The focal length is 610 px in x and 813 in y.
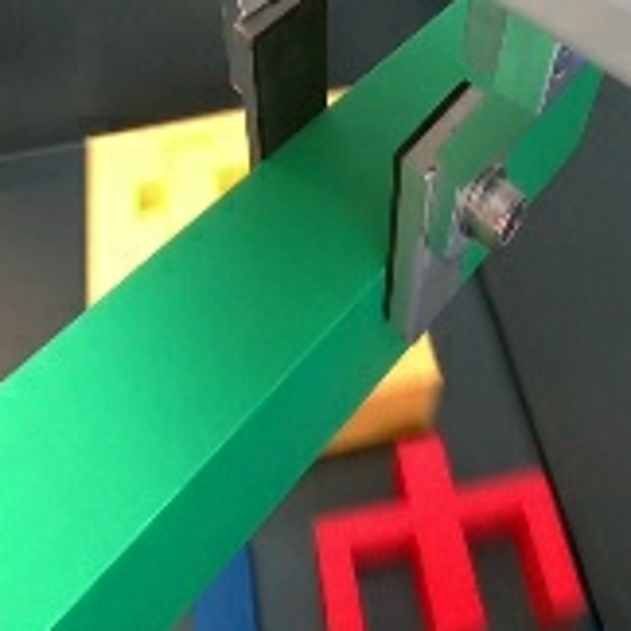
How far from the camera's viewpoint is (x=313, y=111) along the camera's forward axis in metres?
0.169

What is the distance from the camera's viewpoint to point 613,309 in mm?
418

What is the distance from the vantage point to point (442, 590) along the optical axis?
14.36 inches

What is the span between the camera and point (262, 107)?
0.156m

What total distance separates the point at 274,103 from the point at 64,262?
1.377ft

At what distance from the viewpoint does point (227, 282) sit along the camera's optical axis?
13.6 centimetres

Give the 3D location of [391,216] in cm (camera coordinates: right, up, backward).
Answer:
(1.7, 1.6, -13.5)

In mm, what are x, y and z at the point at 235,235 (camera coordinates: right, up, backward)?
(-19, 14, -143)

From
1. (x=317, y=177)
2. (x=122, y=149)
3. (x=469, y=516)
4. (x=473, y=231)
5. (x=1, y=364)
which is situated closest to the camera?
(x=473, y=231)

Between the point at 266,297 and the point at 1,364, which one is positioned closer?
the point at 266,297

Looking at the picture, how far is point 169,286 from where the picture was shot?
0.135 meters

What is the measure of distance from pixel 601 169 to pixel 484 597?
0.247m

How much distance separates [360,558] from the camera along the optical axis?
39.4 centimetres

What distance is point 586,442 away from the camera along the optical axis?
0.416 metres

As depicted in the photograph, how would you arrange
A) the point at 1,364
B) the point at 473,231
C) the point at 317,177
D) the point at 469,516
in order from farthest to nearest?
the point at 1,364 → the point at 469,516 → the point at 317,177 → the point at 473,231

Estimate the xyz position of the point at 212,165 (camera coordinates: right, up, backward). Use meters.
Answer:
(-0.084, 0.091, -0.502)

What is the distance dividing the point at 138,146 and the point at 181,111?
0.344 ft

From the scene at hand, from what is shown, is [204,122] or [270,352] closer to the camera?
[270,352]

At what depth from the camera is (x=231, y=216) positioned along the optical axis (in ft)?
0.480

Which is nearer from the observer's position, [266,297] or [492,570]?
[266,297]

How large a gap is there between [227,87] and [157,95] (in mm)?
67

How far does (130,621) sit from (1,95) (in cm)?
54.4

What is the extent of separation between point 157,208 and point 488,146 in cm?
39.7
